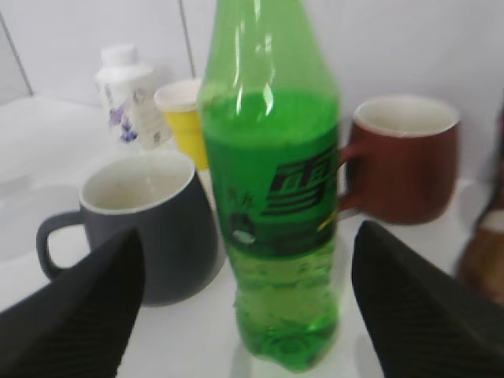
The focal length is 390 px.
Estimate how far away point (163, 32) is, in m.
0.507
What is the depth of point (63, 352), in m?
0.073
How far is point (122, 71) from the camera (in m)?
0.449
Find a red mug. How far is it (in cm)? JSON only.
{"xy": [399, 157], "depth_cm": 30.4}
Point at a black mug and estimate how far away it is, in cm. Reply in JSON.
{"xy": [150, 192], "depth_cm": 29.1}
